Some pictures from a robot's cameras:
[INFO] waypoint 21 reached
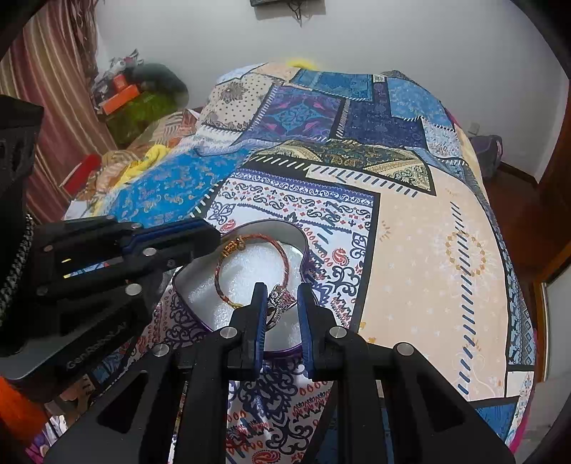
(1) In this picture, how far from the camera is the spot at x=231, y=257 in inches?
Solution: 6.6 inches
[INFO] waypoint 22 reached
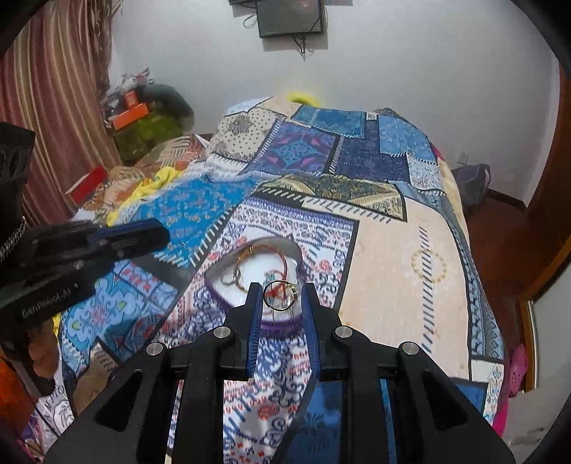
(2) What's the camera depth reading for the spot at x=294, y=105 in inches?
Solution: 29.4 inches
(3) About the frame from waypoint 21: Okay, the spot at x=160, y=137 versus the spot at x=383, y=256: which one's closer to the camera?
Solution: The spot at x=383, y=256
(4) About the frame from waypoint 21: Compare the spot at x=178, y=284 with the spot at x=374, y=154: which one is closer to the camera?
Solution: The spot at x=178, y=284
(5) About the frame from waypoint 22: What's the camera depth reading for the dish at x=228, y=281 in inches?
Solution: 8.1 inches
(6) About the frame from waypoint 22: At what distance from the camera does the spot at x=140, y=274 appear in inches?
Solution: 9.5 inches
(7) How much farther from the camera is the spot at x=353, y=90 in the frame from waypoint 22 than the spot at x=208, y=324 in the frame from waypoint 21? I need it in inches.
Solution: 39.0 inches
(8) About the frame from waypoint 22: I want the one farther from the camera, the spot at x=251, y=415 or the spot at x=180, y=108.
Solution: The spot at x=180, y=108
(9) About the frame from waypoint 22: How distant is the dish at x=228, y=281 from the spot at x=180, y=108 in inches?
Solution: 69.9 inches
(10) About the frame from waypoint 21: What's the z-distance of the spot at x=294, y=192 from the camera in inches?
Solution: 9.1 inches
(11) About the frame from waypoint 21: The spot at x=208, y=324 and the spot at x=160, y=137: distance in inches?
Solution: 42.7 inches
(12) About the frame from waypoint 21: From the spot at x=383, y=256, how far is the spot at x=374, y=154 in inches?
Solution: 6.6 inches
